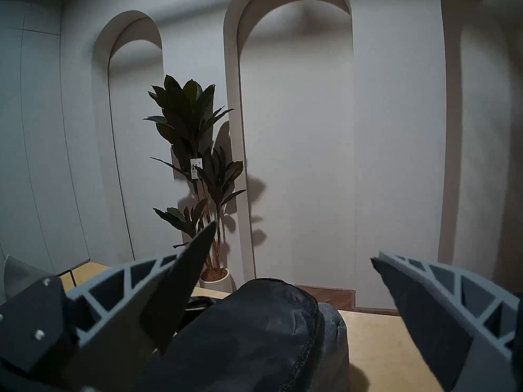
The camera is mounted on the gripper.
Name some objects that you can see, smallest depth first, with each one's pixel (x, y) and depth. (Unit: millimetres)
- green potted plant: [187, 118]; 1444 mm
- white plant pot: [225, 284]; 1732 mm

